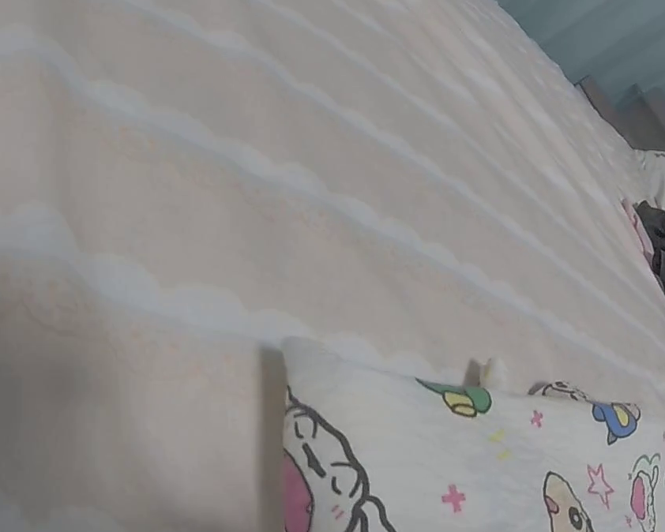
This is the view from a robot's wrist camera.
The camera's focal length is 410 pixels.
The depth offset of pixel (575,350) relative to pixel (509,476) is 16.3 centimeters.
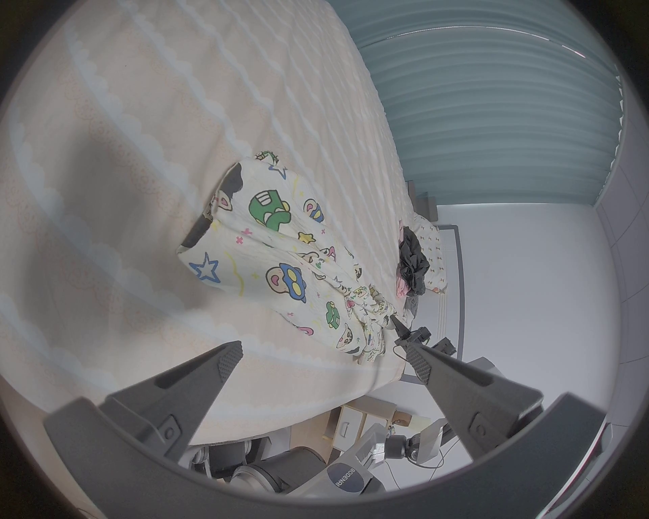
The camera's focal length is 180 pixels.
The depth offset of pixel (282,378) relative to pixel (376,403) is -95.1 centimeters.
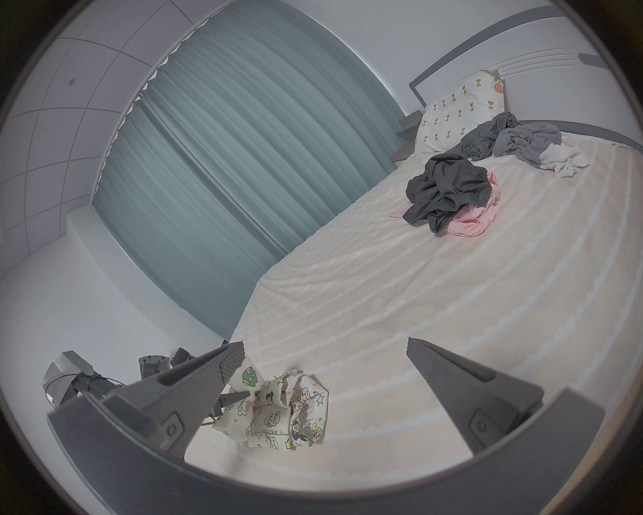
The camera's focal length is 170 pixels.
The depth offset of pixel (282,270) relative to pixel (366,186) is -22.4 centimeters.
